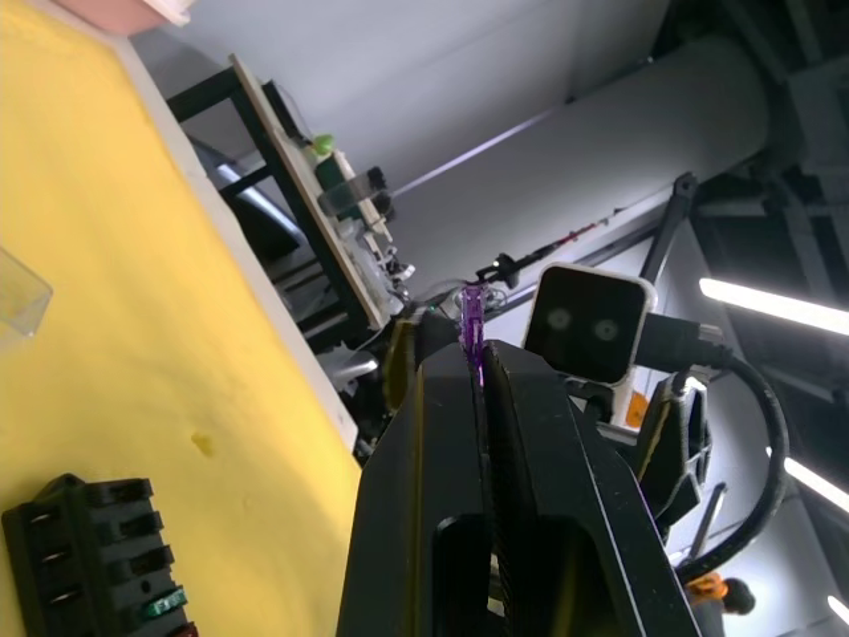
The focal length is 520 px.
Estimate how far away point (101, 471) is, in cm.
23.9
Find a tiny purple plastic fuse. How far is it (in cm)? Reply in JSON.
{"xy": [472, 295], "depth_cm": 10.5}
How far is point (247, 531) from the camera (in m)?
0.33
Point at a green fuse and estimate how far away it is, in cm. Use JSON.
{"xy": [173, 600], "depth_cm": 19.5}
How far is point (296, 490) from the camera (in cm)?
42.8
